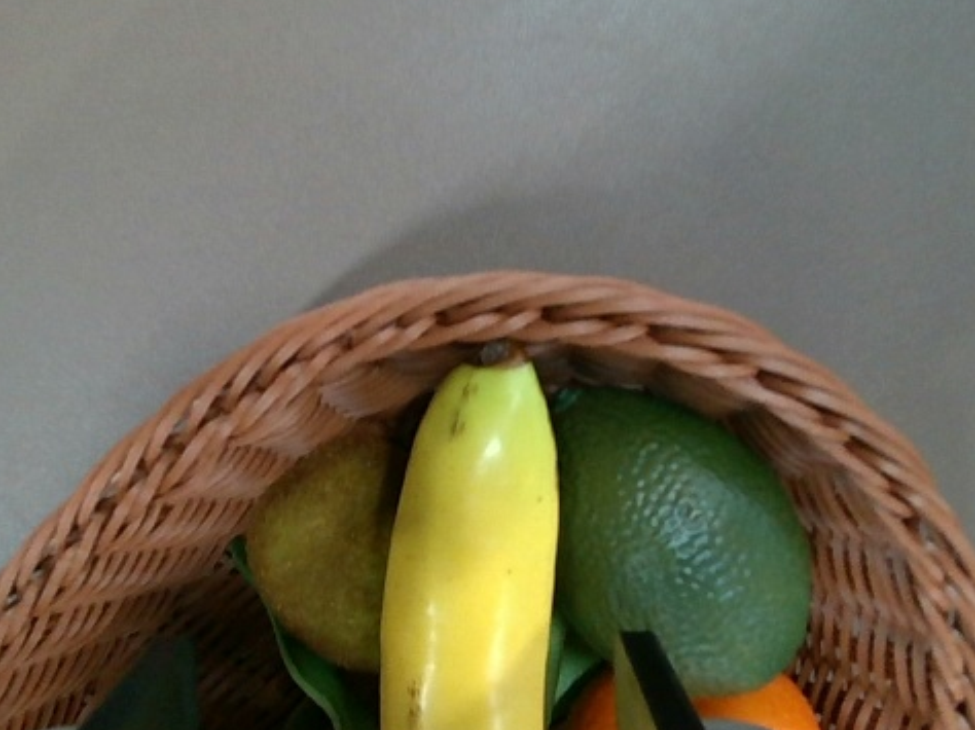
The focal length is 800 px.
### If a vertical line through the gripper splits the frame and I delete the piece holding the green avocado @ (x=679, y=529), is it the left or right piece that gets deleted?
right

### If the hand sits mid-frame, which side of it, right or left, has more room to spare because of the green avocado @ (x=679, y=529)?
left

